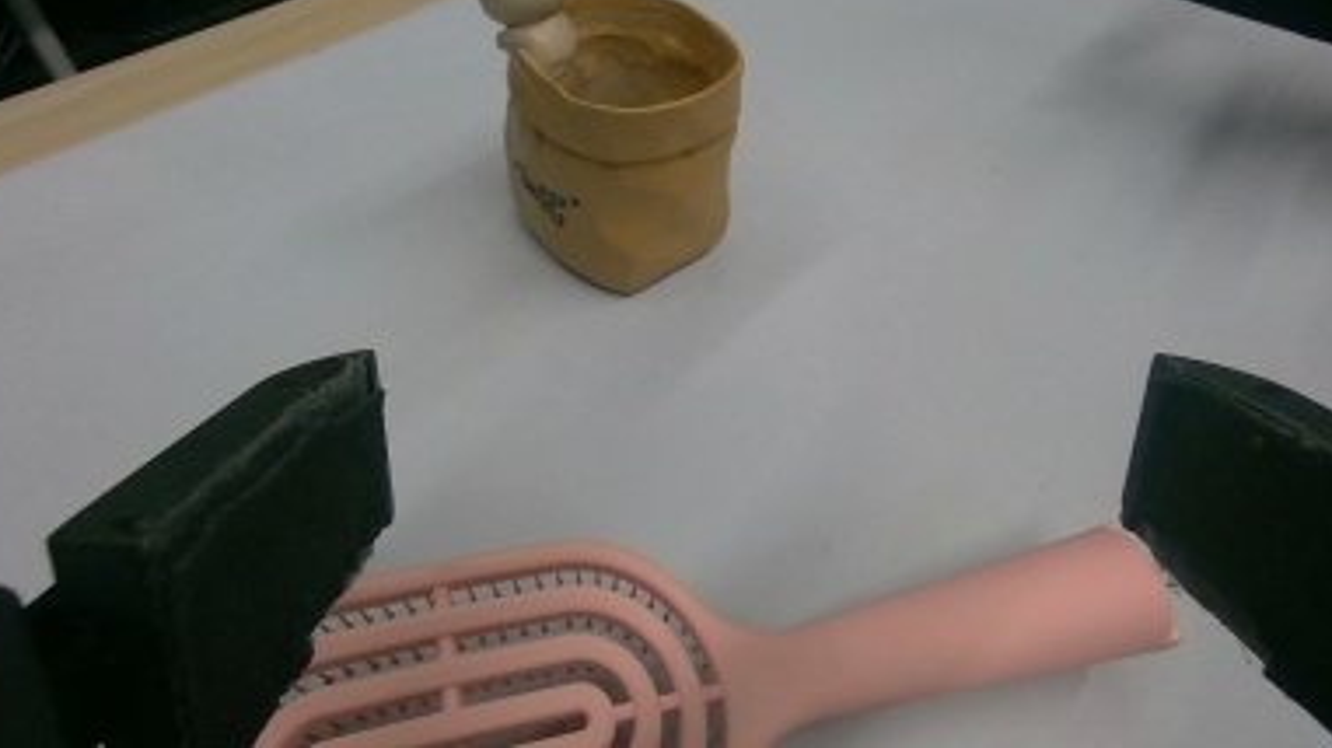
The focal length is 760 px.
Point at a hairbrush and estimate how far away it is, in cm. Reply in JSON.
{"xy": [648, 651], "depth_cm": 17.0}
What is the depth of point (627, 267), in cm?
26.1
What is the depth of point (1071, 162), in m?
0.349
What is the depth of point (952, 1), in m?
0.445
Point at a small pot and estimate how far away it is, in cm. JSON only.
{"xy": [627, 145], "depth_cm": 22.4}
